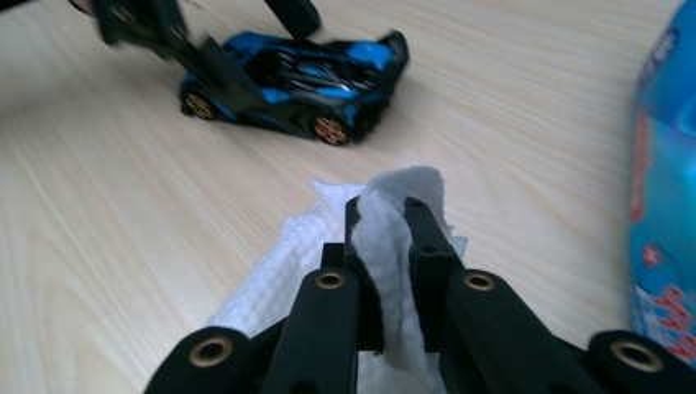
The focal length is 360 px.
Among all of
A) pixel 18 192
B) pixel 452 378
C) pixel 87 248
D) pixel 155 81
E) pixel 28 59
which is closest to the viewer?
pixel 452 378

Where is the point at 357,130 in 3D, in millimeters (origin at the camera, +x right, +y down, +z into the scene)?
(5, -36, 192)

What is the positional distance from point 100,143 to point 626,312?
0.29 meters

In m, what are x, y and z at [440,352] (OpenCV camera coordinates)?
(0.020, 0.033, 0.076)

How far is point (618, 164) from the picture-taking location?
0.554 ft

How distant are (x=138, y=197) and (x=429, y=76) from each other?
18.6 centimetres

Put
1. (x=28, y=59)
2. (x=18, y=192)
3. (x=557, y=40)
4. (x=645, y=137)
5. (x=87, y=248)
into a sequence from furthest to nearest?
1. (x=28, y=59)
2. (x=557, y=40)
3. (x=18, y=192)
4. (x=87, y=248)
5. (x=645, y=137)

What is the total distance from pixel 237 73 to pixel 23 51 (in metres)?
0.28

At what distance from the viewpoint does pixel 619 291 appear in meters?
0.13

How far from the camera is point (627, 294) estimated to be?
132mm

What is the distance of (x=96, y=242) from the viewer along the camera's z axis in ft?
0.58

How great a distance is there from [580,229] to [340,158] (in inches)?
4.58

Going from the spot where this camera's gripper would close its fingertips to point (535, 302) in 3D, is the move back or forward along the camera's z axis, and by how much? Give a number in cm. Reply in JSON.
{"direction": "forward", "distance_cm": 2.2}

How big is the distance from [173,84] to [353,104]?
156 millimetres

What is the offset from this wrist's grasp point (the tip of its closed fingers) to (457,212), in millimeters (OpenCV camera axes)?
(41, 1, 51)

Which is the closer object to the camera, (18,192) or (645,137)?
(645,137)

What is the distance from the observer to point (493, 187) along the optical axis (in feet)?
0.56

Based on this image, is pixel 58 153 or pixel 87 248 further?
pixel 58 153

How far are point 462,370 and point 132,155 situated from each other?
221mm

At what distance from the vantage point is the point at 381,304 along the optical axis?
78 mm

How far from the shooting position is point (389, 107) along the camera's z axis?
0.21 m

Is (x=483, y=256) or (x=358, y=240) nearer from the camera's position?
(x=358, y=240)

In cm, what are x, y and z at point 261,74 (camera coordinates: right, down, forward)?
(-5.0, -7.1, 20.7)

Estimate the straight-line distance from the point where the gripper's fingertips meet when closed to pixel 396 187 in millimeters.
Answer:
19

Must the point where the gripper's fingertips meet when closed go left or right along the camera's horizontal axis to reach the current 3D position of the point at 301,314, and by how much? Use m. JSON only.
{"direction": "left", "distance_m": 0.017}

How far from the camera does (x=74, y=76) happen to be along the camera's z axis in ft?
0.93

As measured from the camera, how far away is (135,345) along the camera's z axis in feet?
0.47
